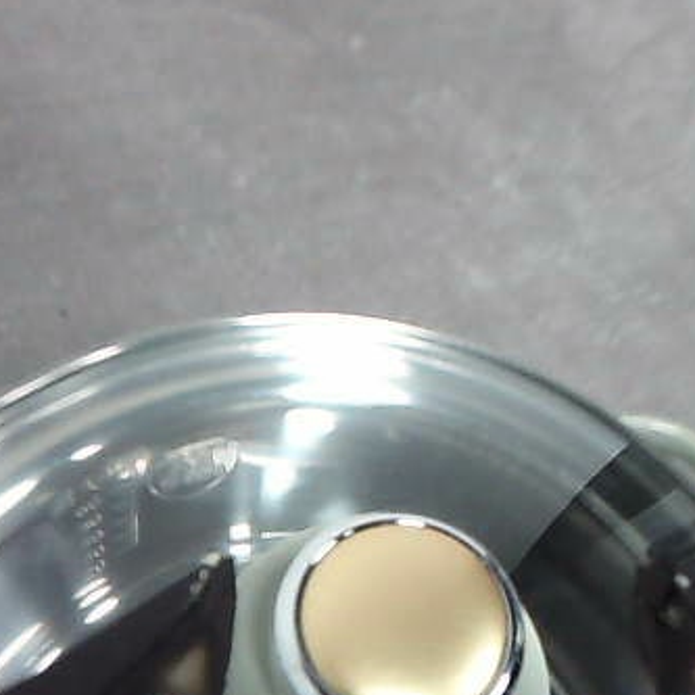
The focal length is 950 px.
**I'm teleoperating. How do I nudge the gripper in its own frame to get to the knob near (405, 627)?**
0.6 cm to the left, then 2.5 cm down, then 2.7 cm forward.

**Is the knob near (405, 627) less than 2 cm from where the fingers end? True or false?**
False.

